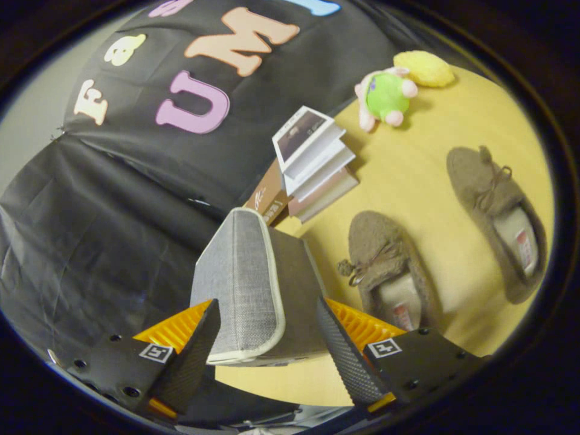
Find the distance between the spot at <219, 196> and the spot at <133, 324>. (Unit: mm) Roughly is fine. 862 millimeters.
Could you estimate how much farther the spot at <219, 196> is from the camera than the spot at <193, 273> (mm)? Roughly is fine. 258 millimeters.
From this vantage point, how far off is the spot at <208, 318> (mm)? Roughly is fine. 105 millimeters.
